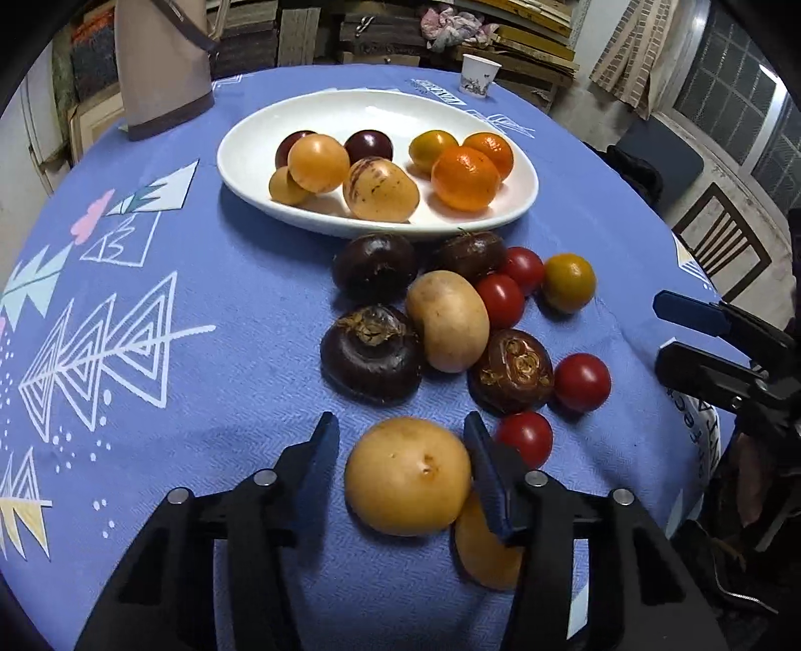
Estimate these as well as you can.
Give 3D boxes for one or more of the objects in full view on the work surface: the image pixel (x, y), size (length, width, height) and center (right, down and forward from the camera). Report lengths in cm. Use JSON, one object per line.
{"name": "dark brown water chestnut", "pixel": [375, 354], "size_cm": [4.1, 4.0, 2.1], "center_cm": [-1.3, 1.4, 13.3]}
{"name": "red cherry tomato", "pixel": [582, 382], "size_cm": [3.0, 2.5, 2.6], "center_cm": [9.0, 3.1, 13.7]}

